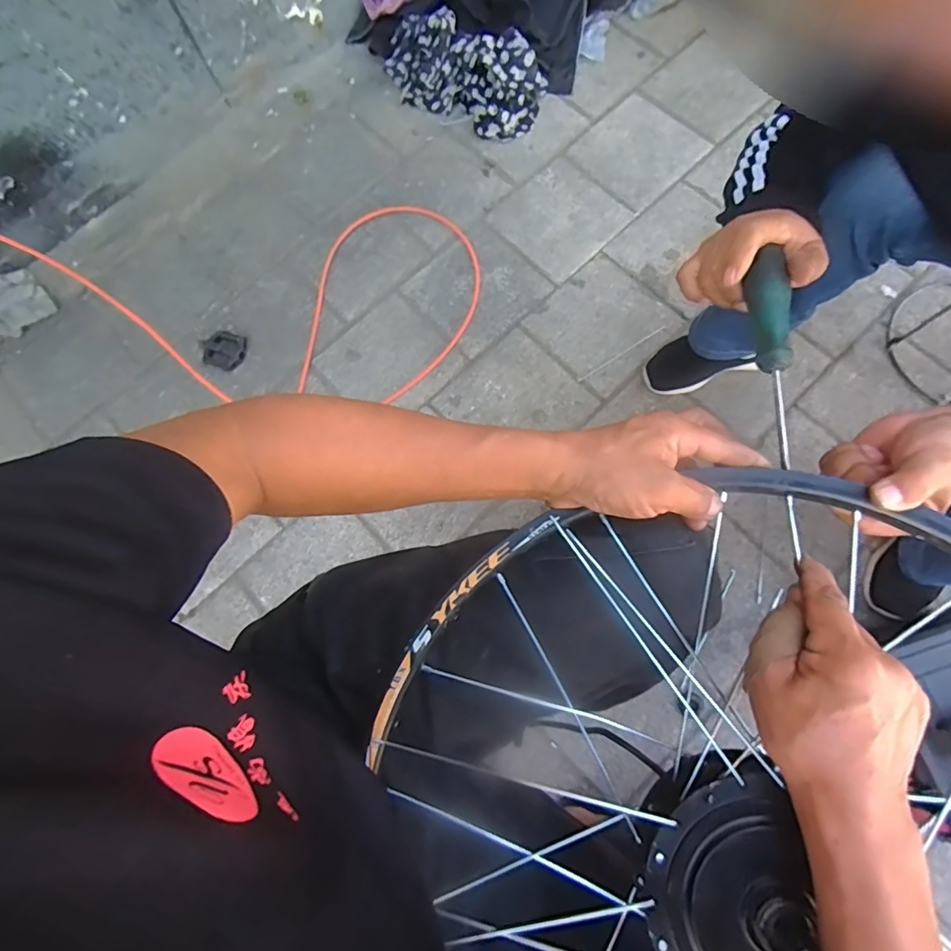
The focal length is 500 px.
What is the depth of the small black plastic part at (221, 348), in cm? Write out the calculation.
Opposite edges: (200, 344), (248, 344)
Actual size across the view ≈ 9.4 cm
Size in pixels = 248 - 200 = 48 px
Distance = focal length * actual size / size in pixels = 500 * 9.4 / 48 = 97.9 cm
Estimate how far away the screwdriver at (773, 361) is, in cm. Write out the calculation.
Opposite edges: (753, 261), (790, 466)
Actual size across the view ≈ 16.3 cm
Size in pixels = sqrt((790 - 753)^2 + (466 - 261)^2) = 208 px
Distance = focal length * actual size / size in pixels = 500 * 16.3 / 208 = 39.2 cm
